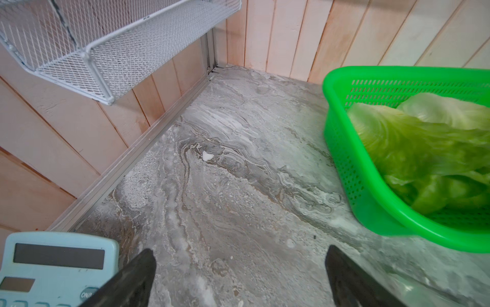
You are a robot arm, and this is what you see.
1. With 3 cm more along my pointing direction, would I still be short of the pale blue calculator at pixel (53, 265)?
Yes.
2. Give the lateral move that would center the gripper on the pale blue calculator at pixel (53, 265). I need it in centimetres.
Left: 18.7 cm.
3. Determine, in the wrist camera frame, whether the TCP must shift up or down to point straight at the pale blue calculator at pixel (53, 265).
Down.
